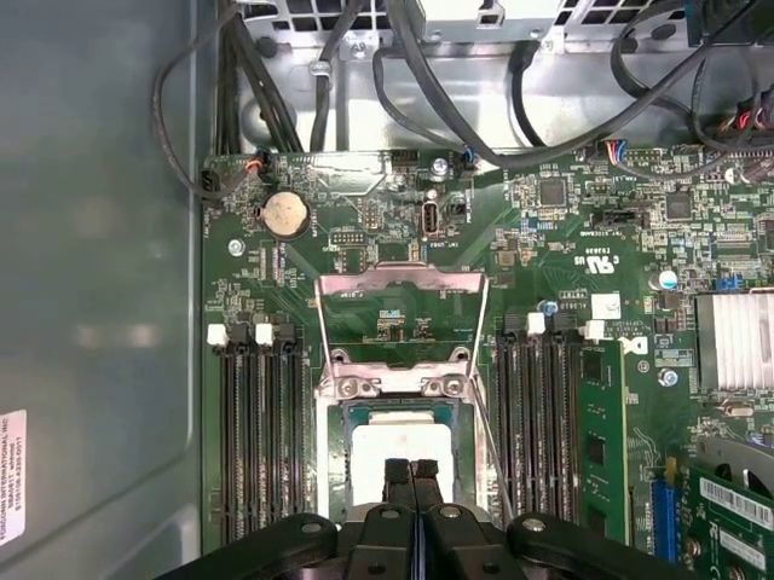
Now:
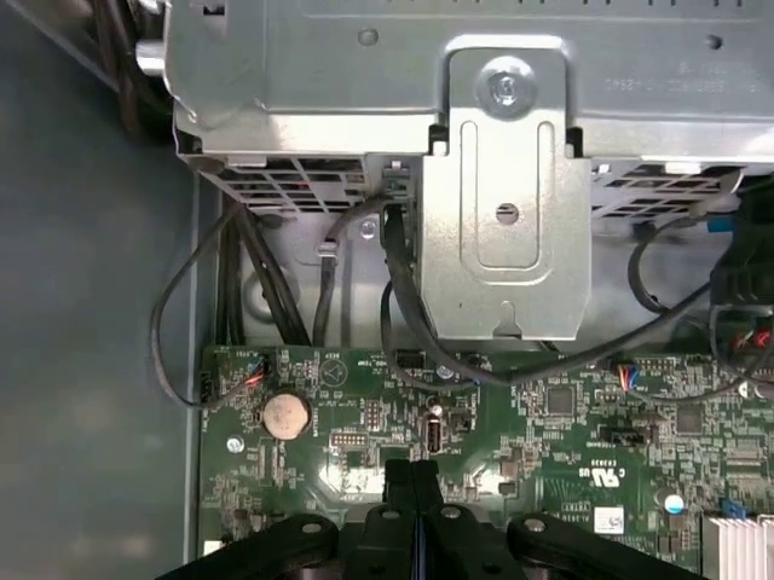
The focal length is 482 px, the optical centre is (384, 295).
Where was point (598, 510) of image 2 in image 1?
[594, 297]
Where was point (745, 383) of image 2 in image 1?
[731, 170]
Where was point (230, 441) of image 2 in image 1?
[231, 244]
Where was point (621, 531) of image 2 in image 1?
[618, 316]
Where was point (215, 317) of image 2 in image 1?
[215, 139]
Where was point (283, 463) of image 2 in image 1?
[284, 263]
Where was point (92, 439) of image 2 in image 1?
[98, 142]
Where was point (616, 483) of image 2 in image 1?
[611, 270]
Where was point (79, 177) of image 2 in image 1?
out of view
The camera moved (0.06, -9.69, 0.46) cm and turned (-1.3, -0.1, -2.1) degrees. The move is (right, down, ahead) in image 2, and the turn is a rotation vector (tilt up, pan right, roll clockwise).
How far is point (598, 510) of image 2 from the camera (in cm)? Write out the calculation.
Match in image 1: (594, 297)
Lens distortion: small
Without the rotation = (594, 297) rotated by (1.3, 0.1, 2.1) degrees = (595, 294)
Parallax in y = 294 - 510 = -216 px
Pixels from centre = 294 - 295 = -1 px
Depth = (focal length · move down - pixels from centre · move ahead) / parallax = (482 · (-9.69) - (-1) · 0.46) / (-216) = (-4670.58 - (-0.46)) / (-216) = -4670.12 / (-216) = 21.6 cm
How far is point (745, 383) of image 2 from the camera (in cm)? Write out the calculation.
Match in image 1: (731, 170)
Lens distortion: small
Without the rotation = (731, 170) rotated by (1.3, 0.1, 2.1) degrees = (739, 171)
Parallax in y = 171 - 383 = -212 px
Pixels from centre = 171 - 295 = -124 px
Depth = (focal length · move down - pixels from centre · move ahead) / parallax = (482 · (-9.69) - (-124) · 0.46) / (-212) = (-4670.58 - (-57.04)) / (-212) = -4613.54 / (-212) = 21.8 cm
